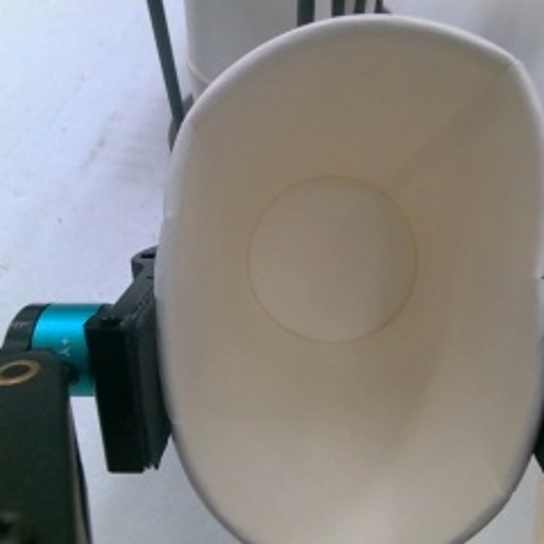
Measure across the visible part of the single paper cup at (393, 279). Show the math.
True size ~ 6.6 cm
Opposite edges: (157, 279), (542, 279)
Apparent size = 542 - 157 = 385 px
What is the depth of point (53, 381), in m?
0.068
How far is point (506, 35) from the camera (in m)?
0.347
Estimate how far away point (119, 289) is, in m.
0.241
